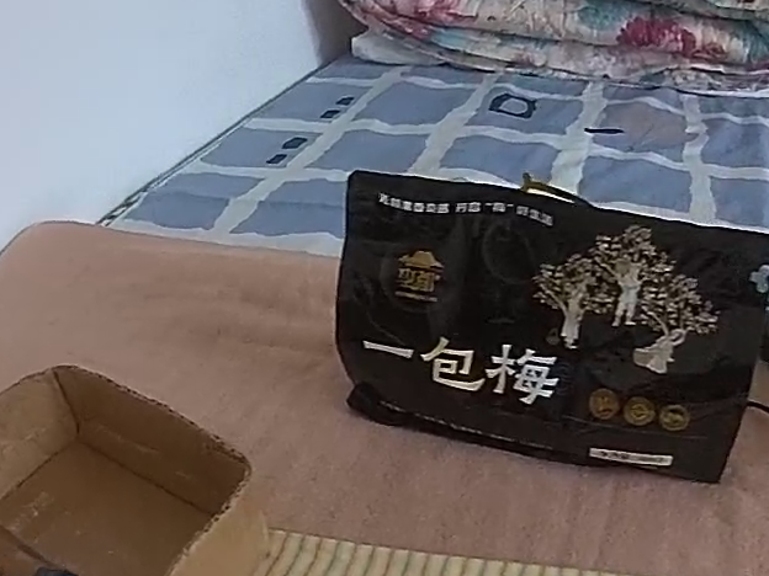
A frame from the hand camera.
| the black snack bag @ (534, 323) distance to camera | 0.41 metres. |
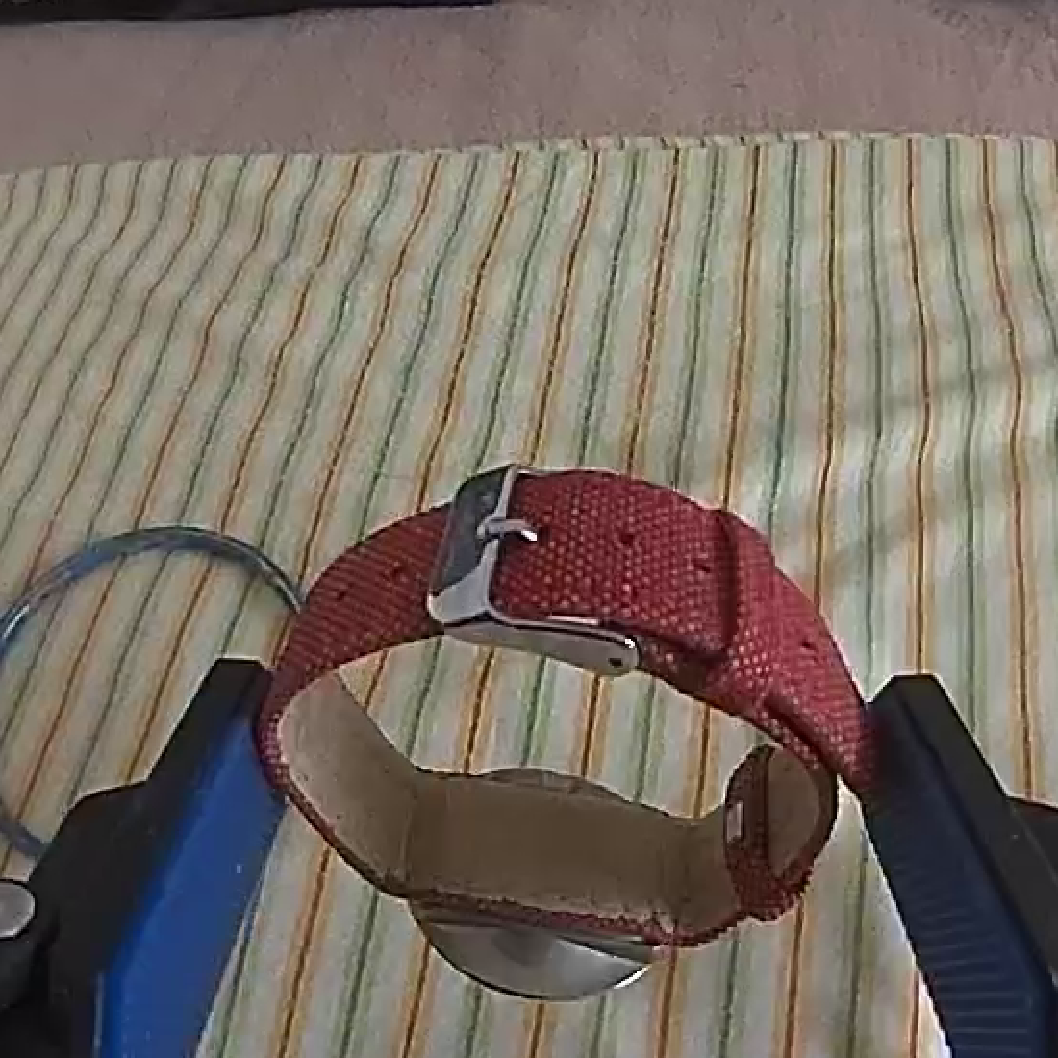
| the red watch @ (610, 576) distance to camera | 0.10 metres. |
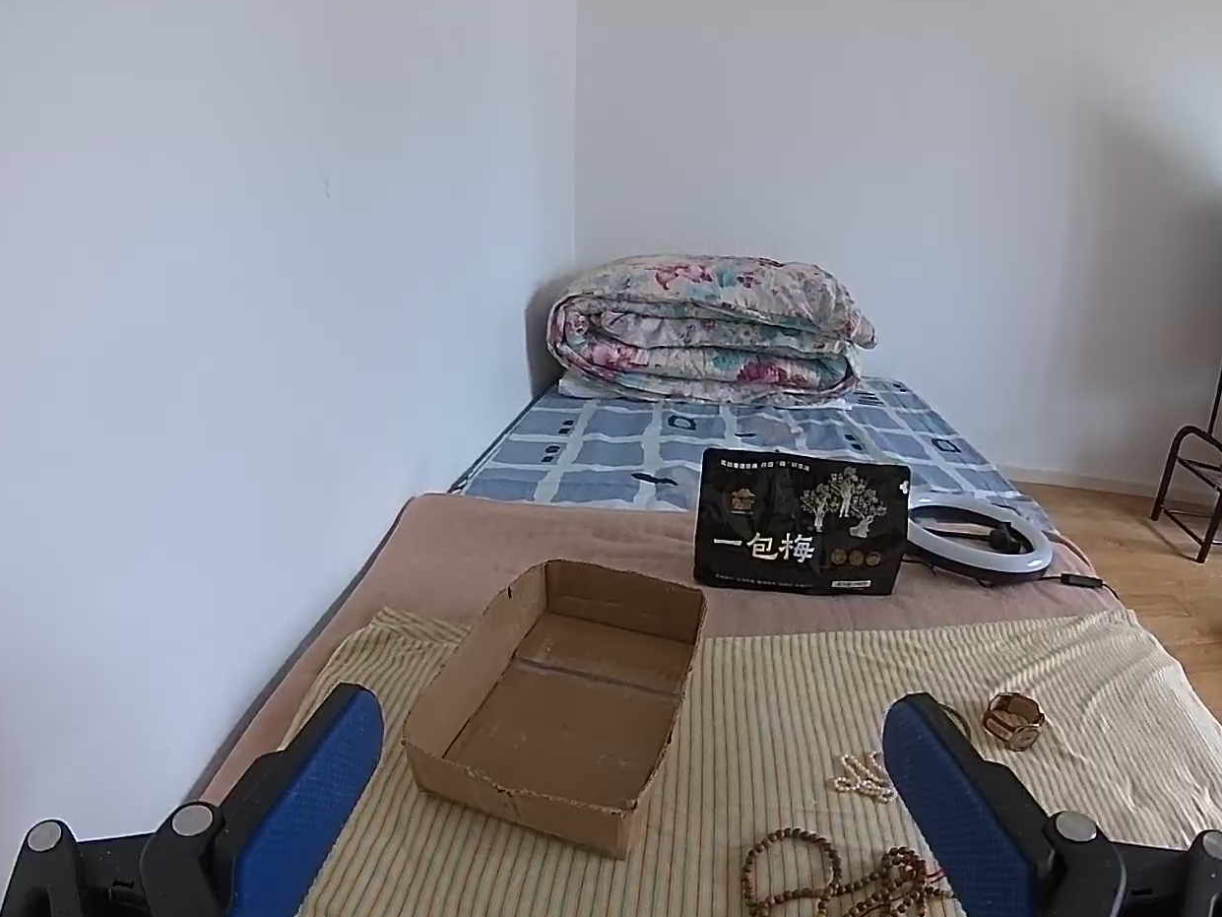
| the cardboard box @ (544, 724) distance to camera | 0.46 metres. |
